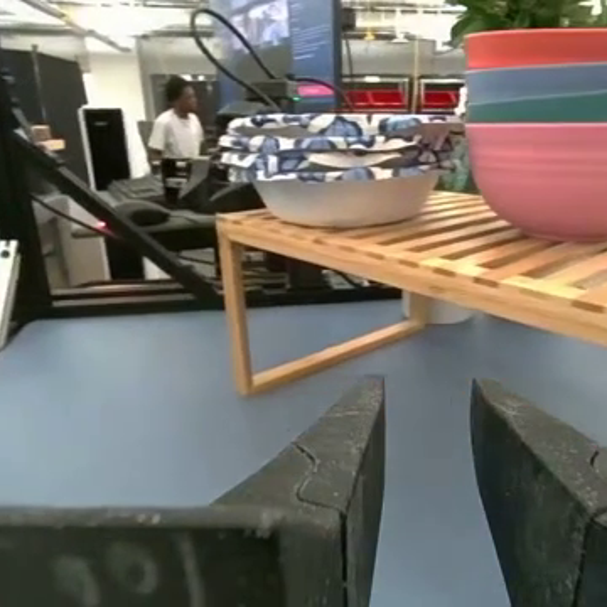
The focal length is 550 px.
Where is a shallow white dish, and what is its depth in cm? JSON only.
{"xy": [380, 201], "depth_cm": 39.0}
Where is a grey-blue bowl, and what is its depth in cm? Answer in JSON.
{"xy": [508, 83], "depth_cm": 31.1}
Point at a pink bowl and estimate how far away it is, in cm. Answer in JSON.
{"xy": [575, 179], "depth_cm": 30.9}
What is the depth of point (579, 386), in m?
0.546
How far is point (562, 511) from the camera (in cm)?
6.3
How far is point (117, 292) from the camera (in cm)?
83.1
